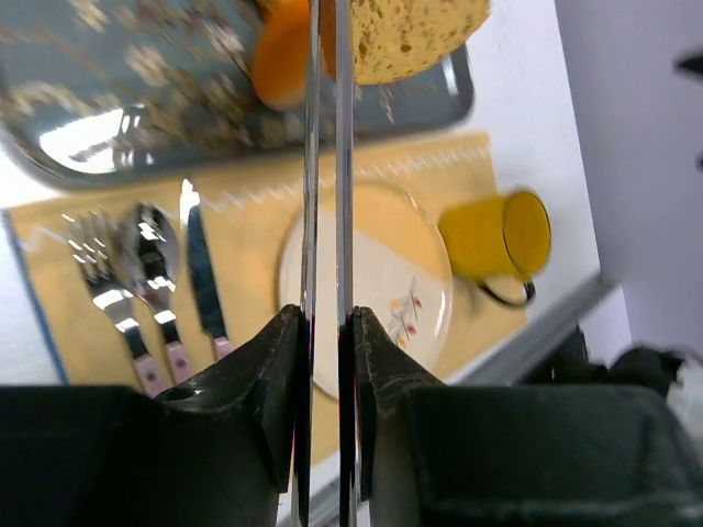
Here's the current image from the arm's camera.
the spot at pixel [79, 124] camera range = 26 cm.
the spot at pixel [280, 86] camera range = 31 cm.
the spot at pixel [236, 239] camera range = 33 cm.
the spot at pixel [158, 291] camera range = 28 cm.
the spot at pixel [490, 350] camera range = 53 cm.
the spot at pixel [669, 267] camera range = 73 cm.
